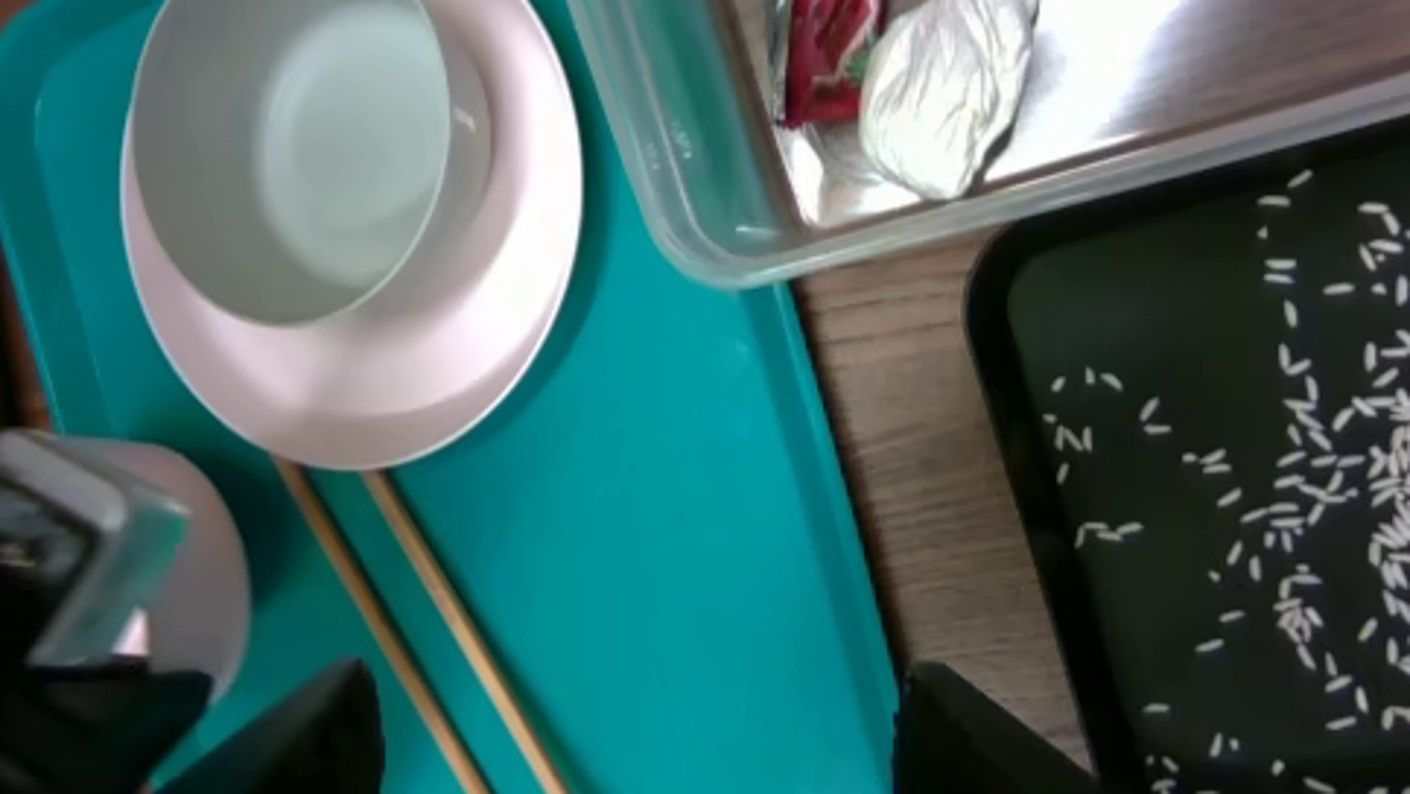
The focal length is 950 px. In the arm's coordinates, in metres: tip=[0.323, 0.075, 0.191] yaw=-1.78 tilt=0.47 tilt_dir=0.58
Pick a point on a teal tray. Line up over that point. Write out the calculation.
Teal tray: pixel (632, 512)
Going straight down, the gripper lands at: (864, 416)
Error right in the picture: about -0.073 m
Error up in the picture: about -0.036 m
Picture right, in the arm's axes = (cos(yaw), sin(yaw)) = (cos(-1.78), sin(-1.78)) = (-0.208, -0.978)
Picture up, in the arm's axes = (-sin(yaw), cos(yaw)) = (0.978, -0.208)
Move = error right * picture right + error up * picture up = -0.073 * (-0.208, -0.978) + (-0.036) * (0.978, -0.208) = (-0.020, 0.079) m
Target = tip + move = (0.323, 0.075) + (-0.020, 0.079) = (0.303, 0.154) m
Distance to move = sqrt((-0.020)^2 + 0.079^2) = 0.081 m
Lined up to begin with (within 0.02 m)? 0.081 >= 0.02, so no
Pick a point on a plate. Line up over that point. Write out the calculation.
Plate: pixel (354, 392)
Going straight down, the gripper lands at: (864, 416)
Error right in the picture: about -0.176 m
Error up in the picture: about -0.001 m
Picture right, in the arm's axes = (cos(yaw), sin(yaw)) = (cos(-1.78), sin(-1.78)) = (-0.208, -0.978)
Picture up, in the arm's axes = (-sin(yaw), cos(yaw)) = (0.978, -0.208)
Move = error right * picture right + error up * picture up = -0.176 * (-0.208, -0.978) + (-0.001) * (0.978, -0.208) = (0.036, 0.172) m
Target = tip + move = (0.323, 0.075) + (0.036, 0.172) = (0.359, 0.247) m
Distance to move = sqrt(0.036^2 + 0.172^2) = 0.176 m
Lined up to begin with (within 0.02 m)? 0.176 >= 0.02, so no
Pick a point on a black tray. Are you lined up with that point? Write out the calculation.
Black tray: pixel (1119, 284)
Going straight down, the gripper lands at: (864, 416)
Error right in the picture: about 0.065 m
Error up in the picture: about 0.039 m
Picture right, in the arm's axes = (cos(yaw), sin(yaw)) = (cos(-1.78), sin(-1.78)) = (-0.208, -0.978)
Picture up, in the arm's axes = (-sin(yaw), cos(yaw)) = (0.978, -0.208)
Move = error right * picture right + error up * picture up = 0.065 * (-0.208, -0.978) + 0.039 * (0.978, -0.208) = (0.025, -0.072) m
Target = tip + move = (0.323, 0.075) + (0.025, -0.072) = (0.348, 0.003) m
Distance to move = sqrt(0.025^2 + (-0.072)^2) = 0.076 m
Lined up (within 0.02 m)? 0.076 >= 0.02, so no
